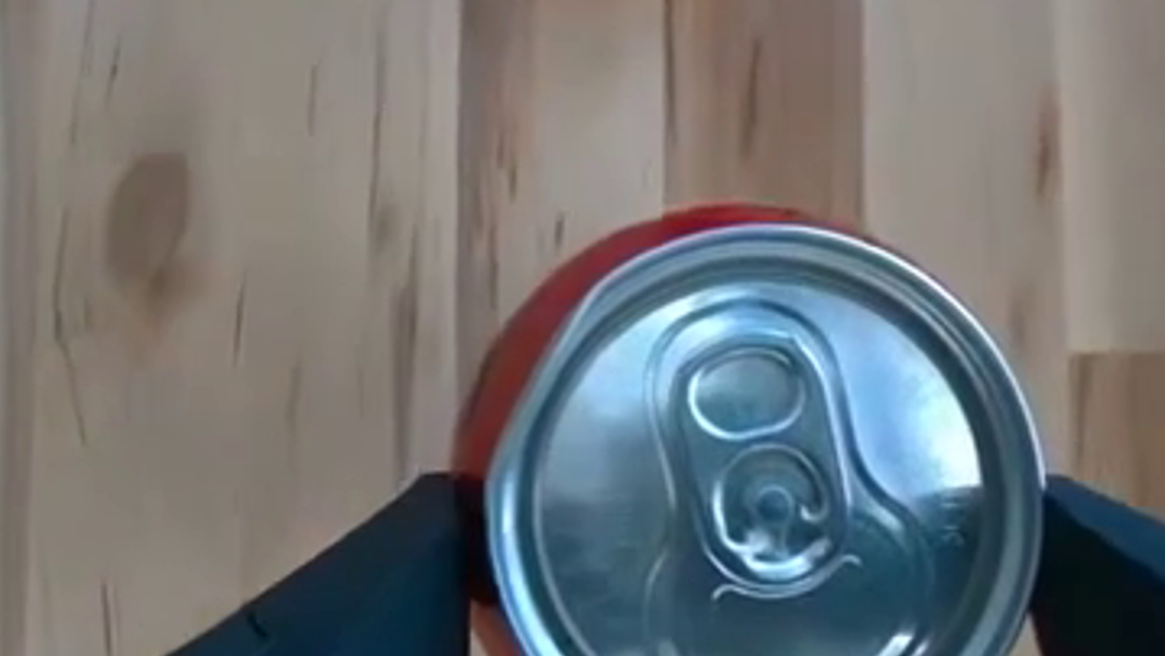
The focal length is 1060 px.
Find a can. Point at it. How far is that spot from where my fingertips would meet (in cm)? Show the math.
Where the fingertips would meet: pixel (777, 520), depth ≈ 10.9 cm
Can: pixel (744, 446), depth ≈ 9.8 cm
Forward = object depth − fingertip depth = 9.8 − 10.9 = -1.1 cm
Right of the fingertips ≈ -0.4 cm
Down from the fingertips ≈ -0.9 cm
Straight-line distance = √(forward² + right² + down²) = √((-1.1)² + (-0.4)² + (-0.9)²) = 1.5 cm
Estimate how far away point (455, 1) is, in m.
0.215
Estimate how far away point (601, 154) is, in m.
0.216
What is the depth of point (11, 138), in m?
0.210
